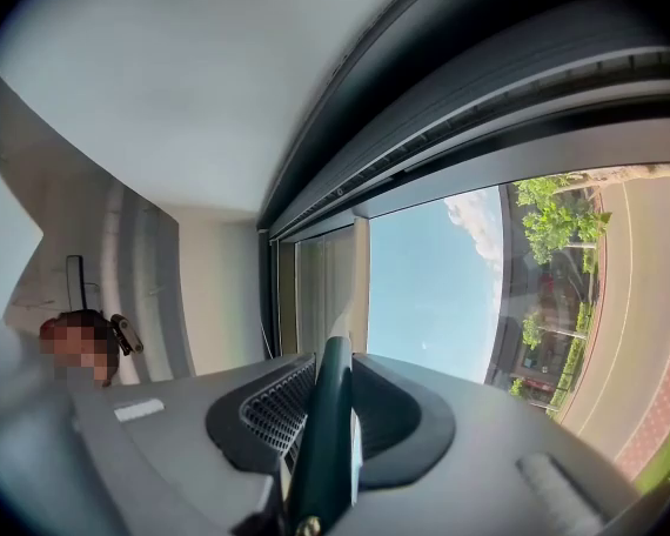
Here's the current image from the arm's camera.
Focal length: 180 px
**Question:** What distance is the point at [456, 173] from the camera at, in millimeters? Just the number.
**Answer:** 85

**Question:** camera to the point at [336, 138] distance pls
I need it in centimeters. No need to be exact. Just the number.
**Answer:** 12

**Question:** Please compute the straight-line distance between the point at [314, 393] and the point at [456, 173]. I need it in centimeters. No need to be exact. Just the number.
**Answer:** 16

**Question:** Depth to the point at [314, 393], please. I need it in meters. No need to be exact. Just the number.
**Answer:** 0.09

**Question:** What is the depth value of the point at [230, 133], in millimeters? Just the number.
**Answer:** 130

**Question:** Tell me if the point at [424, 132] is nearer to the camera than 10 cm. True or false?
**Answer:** true

